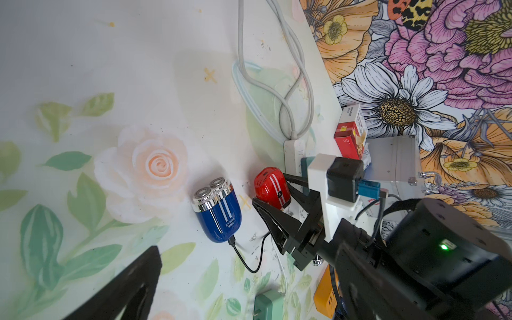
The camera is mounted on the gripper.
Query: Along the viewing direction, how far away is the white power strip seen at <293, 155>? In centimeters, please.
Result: 34.6
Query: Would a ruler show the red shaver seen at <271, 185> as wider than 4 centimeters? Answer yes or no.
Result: yes
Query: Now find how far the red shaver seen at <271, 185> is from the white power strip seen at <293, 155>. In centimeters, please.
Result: 10.3
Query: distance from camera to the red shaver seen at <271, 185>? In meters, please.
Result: 0.268
